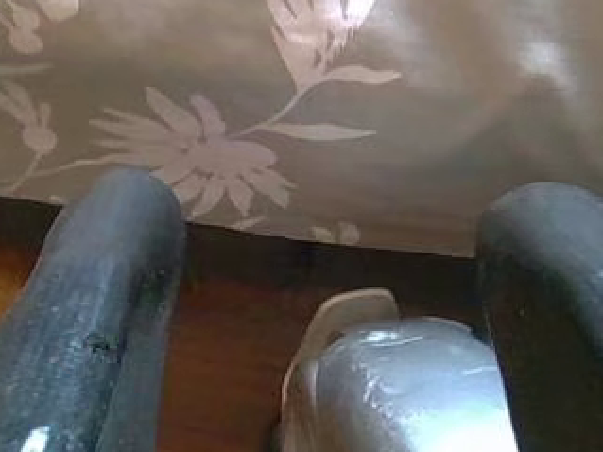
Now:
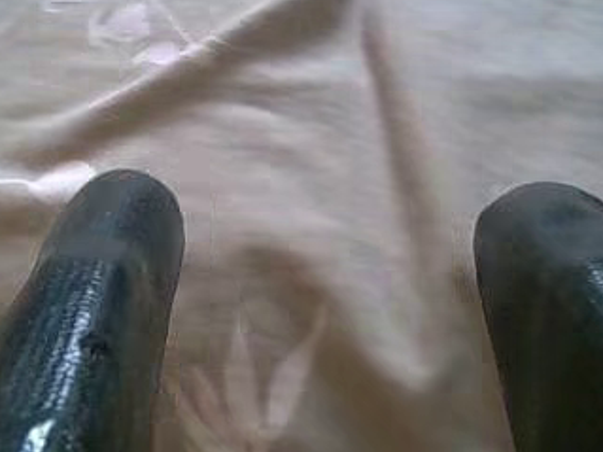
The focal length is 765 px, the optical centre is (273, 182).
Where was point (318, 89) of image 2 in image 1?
out of view
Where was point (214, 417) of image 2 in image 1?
[300, 8]
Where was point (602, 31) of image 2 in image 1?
out of view
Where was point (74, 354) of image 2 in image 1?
on the gripper
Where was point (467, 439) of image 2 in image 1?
[534, 30]
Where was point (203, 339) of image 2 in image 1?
out of view
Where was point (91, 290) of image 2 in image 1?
on the gripper
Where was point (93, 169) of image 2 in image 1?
out of view
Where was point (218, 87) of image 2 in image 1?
out of view
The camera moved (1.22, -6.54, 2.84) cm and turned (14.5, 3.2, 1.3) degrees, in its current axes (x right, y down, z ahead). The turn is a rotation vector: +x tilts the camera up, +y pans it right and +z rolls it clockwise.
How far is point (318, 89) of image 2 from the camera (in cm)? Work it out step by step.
Match in image 1: out of view, so can't triangulate
Depth ≈ 27.9 cm
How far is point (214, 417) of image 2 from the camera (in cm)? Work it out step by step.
Match in image 1: (300, 8)
Lens distortion: small
With the camera's turn undone = (300, 8) rotated by (-14.5, -3.2, -1.3) degrees = (255, 205)
Parallax in y = 205 - 417 = -212 px
Pixels from centre = 205 - 182 = 23 px
Depth = (focal length × move down - pixels from centre × move ahead) / parallax = (765 × (-6.54) - 23 × 2.84) / (-212) = (-5003.1 - 65.32) / (-212) = -5068.42 / (-212) = 23.9 cm
